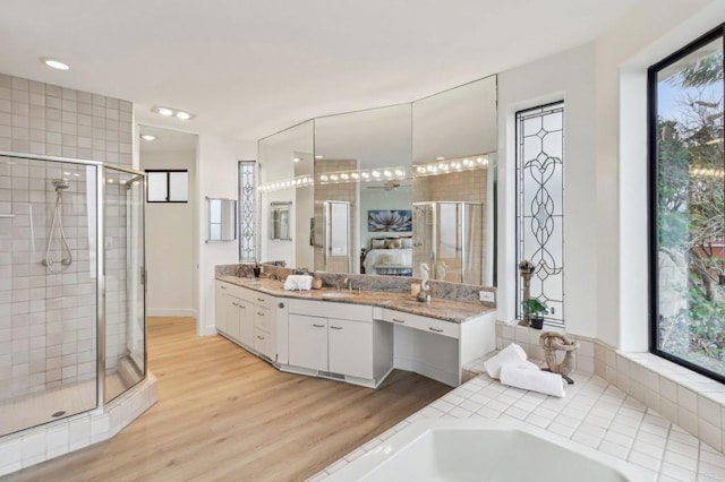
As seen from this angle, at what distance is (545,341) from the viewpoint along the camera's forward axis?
7.18 ft

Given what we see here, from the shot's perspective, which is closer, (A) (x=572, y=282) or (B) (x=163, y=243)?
(A) (x=572, y=282)

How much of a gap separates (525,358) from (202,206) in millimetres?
4162

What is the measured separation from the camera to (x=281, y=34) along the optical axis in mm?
2217

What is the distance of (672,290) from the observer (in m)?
1.93

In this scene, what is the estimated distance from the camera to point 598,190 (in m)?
2.25

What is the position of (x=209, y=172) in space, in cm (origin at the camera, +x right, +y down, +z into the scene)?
(-206, -92, 473)

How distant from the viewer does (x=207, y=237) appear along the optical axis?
186 inches

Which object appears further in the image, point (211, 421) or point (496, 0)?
point (211, 421)

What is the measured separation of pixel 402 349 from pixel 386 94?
8.05 feet

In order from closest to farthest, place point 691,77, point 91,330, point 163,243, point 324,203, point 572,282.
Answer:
point 691,77
point 572,282
point 91,330
point 324,203
point 163,243

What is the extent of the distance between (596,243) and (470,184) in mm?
1072

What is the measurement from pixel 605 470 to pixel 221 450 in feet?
6.85

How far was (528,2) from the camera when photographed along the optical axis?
1.91 metres

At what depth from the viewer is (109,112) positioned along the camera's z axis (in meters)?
3.26

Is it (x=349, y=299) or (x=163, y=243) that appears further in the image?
(x=163, y=243)

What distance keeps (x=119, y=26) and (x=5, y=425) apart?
8.49 feet

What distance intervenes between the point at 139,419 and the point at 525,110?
12.4ft

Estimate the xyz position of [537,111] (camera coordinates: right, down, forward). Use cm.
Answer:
(134, -99, 270)

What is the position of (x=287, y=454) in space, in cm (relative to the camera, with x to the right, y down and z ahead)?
(-47, 134, 221)

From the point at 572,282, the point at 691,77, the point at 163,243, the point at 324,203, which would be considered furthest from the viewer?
the point at 163,243

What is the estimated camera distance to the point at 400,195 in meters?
3.52

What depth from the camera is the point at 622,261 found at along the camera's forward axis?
2074 millimetres
